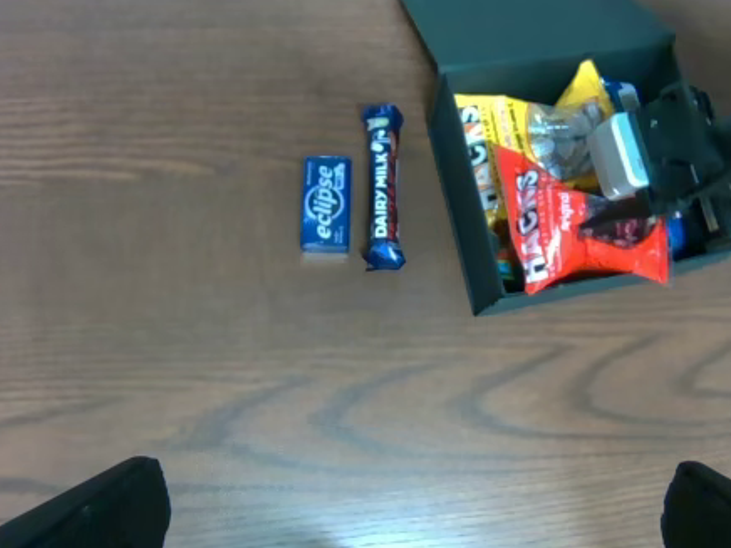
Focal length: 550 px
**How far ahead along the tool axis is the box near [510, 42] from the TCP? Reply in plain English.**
Approx. 41.2 cm.

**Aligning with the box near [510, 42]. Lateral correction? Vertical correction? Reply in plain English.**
Shift 8.0 cm right and 6.4 cm up.

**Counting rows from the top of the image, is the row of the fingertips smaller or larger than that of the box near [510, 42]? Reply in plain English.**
The row number is larger for the fingertips.

